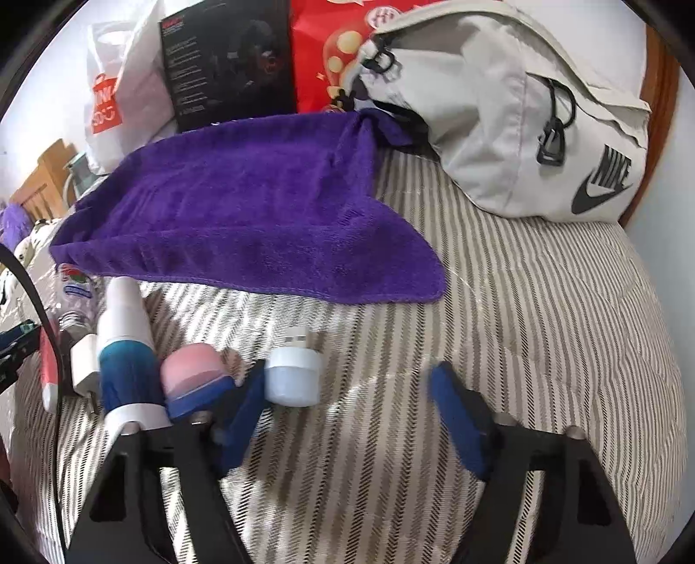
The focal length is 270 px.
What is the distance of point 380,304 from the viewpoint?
141 millimetres

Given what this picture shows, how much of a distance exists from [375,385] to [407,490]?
50mm

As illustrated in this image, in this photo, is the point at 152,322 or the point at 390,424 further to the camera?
the point at 152,322

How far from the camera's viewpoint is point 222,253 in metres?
0.128

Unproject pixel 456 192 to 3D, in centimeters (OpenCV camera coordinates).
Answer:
(9.2, -9.2, 21.2)

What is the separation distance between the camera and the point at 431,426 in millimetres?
104

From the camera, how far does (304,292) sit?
14.0 centimetres

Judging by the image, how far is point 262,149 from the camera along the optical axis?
0.248 metres

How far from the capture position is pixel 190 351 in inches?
4.16

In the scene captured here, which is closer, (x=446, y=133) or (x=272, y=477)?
(x=272, y=477)

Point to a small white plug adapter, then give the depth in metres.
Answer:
[293, 375], 0.098 metres

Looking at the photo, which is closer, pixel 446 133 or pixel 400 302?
pixel 400 302

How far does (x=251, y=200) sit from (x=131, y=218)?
0.143m

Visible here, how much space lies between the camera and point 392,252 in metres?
0.132

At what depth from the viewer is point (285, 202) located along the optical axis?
18.8cm

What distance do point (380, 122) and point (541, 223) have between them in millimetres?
184

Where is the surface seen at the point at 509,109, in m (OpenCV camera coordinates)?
(0.104, -0.124, 0.123)

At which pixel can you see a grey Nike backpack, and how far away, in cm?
(521, 113), 12.1 cm

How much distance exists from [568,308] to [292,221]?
20.2cm
